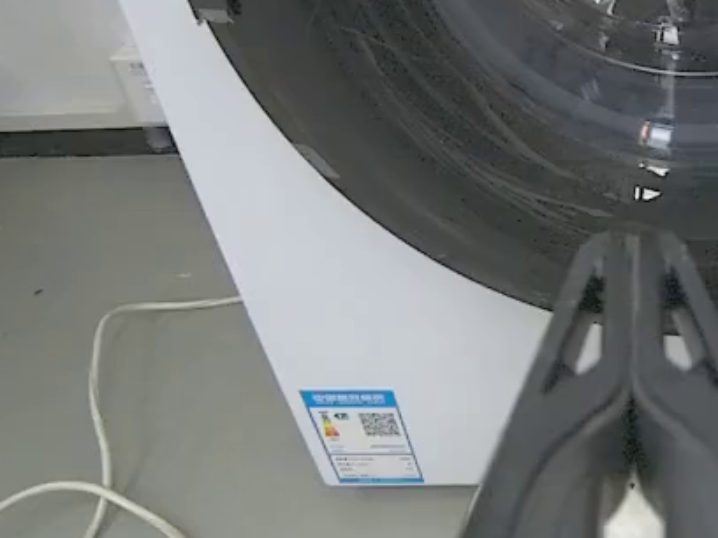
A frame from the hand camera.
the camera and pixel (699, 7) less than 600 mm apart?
yep
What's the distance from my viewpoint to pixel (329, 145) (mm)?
466
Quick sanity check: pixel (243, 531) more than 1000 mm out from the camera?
nope
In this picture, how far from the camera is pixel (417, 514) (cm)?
72.2
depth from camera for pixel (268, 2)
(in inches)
17.0
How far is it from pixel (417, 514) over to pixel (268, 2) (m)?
0.443
